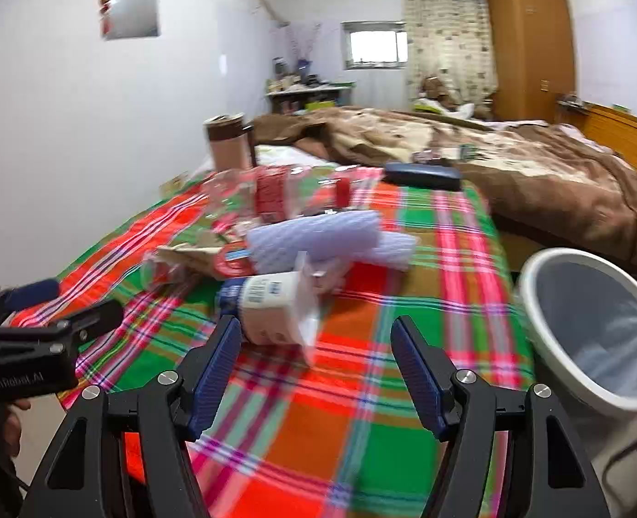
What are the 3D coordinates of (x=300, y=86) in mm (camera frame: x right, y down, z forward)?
(-161, -1616, 2287)

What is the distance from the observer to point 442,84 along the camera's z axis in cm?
205.9

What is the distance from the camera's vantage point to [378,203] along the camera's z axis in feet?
1.295

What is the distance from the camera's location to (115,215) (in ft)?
3.589

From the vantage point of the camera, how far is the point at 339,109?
1610 mm

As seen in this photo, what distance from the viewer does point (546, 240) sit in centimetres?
57.3

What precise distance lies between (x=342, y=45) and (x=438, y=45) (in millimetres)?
942

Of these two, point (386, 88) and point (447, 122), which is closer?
point (447, 122)

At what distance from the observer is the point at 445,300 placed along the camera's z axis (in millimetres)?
225

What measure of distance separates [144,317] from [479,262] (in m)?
0.338

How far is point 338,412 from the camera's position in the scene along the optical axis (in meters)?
0.153

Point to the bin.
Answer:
[596,327]

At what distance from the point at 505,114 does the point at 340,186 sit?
244.7 cm

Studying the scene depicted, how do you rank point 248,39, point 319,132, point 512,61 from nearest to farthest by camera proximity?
1. point 319,132
2. point 512,61
3. point 248,39

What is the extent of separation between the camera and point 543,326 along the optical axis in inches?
6.96

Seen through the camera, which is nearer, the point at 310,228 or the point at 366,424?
the point at 366,424

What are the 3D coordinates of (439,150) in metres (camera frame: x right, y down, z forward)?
(0.447, -0.395, 0.915)

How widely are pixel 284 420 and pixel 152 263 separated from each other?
0.656 ft
